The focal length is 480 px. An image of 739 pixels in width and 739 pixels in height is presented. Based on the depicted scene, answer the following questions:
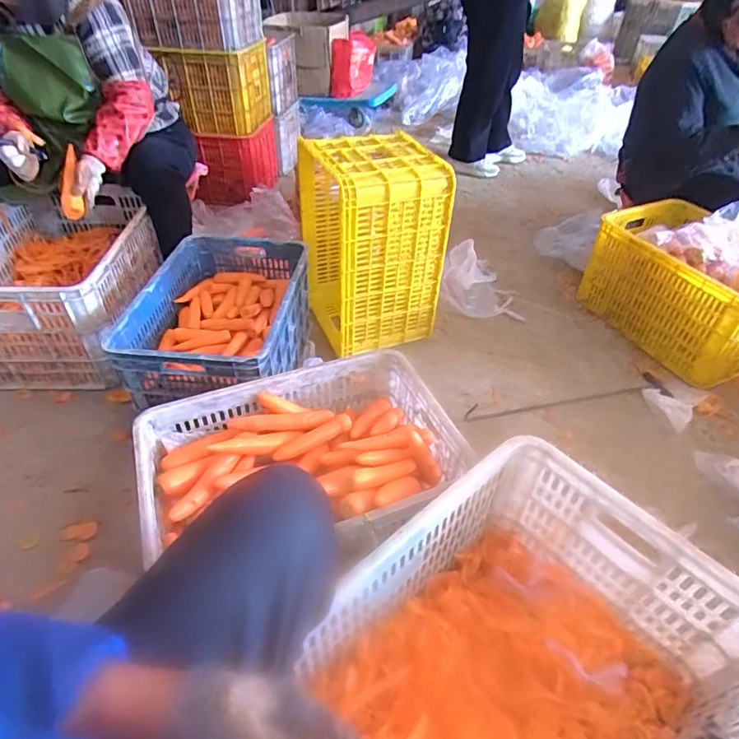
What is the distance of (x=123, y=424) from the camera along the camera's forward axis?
120.0 centimetres

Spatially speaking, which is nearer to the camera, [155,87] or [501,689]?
[501,689]

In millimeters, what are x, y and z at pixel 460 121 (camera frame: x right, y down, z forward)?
(445, -1215, 2369)

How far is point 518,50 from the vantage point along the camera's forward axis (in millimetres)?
2218

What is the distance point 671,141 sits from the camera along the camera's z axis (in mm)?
1672

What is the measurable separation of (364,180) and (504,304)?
76.3 cm

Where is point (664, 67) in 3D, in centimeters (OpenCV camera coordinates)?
(94.5, -96.9, 154.9)

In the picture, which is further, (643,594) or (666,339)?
(666,339)

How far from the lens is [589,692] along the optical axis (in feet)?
2.30

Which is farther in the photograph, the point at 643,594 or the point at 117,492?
the point at 117,492

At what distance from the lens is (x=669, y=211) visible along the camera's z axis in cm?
163.8

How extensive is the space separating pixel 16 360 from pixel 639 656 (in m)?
1.47

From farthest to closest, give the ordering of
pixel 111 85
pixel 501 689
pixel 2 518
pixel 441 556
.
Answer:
pixel 111 85 → pixel 2 518 → pixel 441 556 → pixel 501 689

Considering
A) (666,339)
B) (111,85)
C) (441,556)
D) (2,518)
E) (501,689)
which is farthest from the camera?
(666,339)

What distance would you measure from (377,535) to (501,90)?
228.9 cm

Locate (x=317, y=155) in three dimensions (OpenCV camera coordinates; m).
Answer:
(-0.130, -0.535, 1.207)

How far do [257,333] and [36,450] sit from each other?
587mm

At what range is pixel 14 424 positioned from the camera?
121.9 centimetres

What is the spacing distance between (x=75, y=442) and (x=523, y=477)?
1.03 metres

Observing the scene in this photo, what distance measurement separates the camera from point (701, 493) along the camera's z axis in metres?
1.10

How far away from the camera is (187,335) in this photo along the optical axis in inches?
48.03

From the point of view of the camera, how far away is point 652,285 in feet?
4.76

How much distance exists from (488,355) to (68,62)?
1.44 meters
